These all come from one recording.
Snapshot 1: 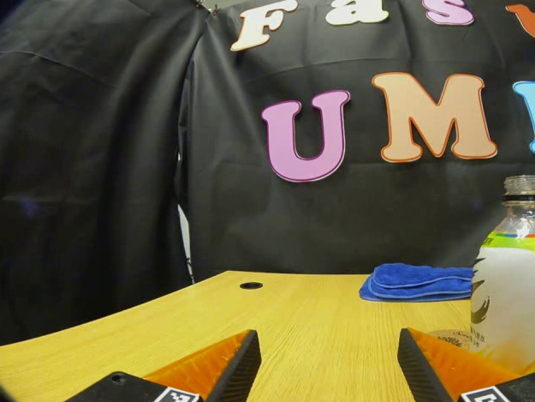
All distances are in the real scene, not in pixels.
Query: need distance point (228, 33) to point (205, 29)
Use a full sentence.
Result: Point (228, 33) and point (205, 29) are 4 inches apart.
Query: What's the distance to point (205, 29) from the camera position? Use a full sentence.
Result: Point (205, 29) is at a depth of 35 inches.
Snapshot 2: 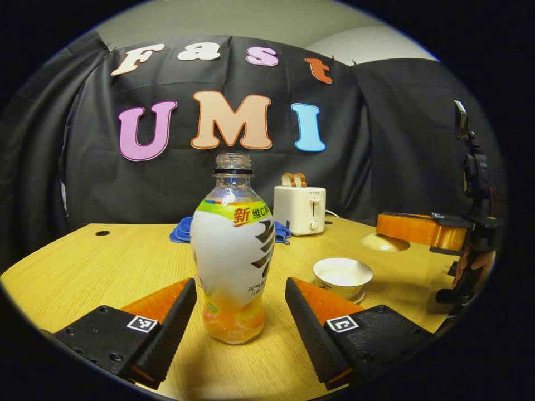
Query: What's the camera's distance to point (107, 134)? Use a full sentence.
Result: By my estimate, point (107, 134) is 19 inches from the camera.
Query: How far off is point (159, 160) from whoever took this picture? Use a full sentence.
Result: Measured from the camera, point (159, 160) is 24 inches away.
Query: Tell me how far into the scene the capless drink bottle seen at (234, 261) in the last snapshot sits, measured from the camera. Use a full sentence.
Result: The distance from the camera to the capless drink bottle seen at (234, 261) in the last snapshot is 4 inches.
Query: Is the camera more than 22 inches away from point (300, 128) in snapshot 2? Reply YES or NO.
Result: YES
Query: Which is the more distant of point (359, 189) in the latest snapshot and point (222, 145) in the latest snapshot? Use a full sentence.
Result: For point (359, 189) in the latest snapshot versus point (222, 145) in the latest snapshot, the deeper object is point (359, 189) in the latest snapshot.
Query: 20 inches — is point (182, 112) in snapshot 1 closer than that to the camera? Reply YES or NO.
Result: NO
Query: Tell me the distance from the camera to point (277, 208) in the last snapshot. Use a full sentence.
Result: Along the camera's viewing axis, point (277, 208) in the last snapshot is 25 inches out.
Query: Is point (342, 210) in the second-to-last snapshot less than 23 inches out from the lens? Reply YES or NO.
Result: NO
